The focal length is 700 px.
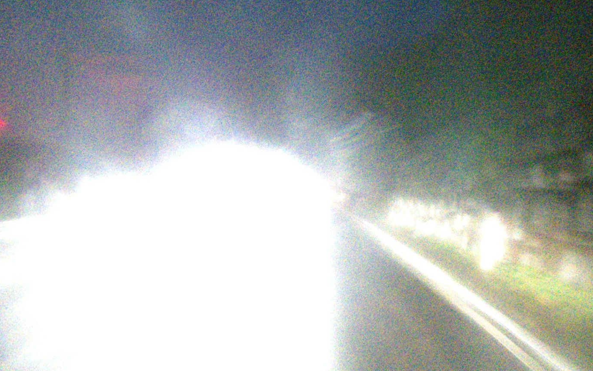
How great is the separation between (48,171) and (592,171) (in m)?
13.7

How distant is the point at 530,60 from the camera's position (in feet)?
76.8

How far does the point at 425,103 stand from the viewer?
48668 millimetres

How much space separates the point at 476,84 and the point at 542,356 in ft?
82.1

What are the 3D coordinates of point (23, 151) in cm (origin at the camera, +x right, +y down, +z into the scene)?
(-630, -76, 1664)

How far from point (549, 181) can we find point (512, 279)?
5.33 feet

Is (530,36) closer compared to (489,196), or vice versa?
(489,196)

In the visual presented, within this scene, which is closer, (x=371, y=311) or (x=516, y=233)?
(x=371, y=311)

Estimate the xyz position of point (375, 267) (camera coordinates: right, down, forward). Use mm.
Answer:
(1511, 1489, 13325)

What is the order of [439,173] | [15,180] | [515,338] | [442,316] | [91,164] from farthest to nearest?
[91,164], [439,173], [15,180], [442,316], [515,338]

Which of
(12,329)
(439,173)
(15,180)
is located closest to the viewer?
(12,329)

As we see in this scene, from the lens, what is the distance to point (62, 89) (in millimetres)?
32557

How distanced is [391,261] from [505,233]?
10.9 feet

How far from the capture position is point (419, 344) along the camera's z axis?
6864 mm

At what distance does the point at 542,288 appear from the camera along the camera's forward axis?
29.2ft

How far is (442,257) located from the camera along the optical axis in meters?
13.8

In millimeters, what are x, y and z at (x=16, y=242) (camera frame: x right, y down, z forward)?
(-6391, 1241, 16459)

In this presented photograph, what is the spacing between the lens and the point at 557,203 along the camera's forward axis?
985 cm

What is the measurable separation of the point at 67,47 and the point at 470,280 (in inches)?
1055

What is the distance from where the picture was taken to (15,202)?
16.3 m

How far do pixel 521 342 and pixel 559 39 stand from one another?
18297 mm

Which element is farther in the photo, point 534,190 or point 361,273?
point 361,273

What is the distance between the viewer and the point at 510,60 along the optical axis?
25599mm
